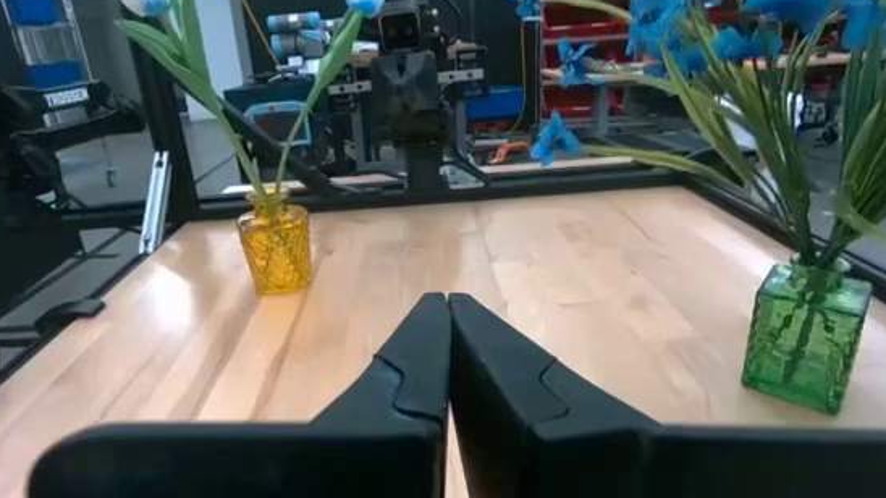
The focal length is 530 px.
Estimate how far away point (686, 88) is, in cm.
27.0
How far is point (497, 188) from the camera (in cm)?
75.7
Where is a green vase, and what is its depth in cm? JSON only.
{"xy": [812, 301], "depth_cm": 31.2}
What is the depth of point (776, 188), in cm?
30.9
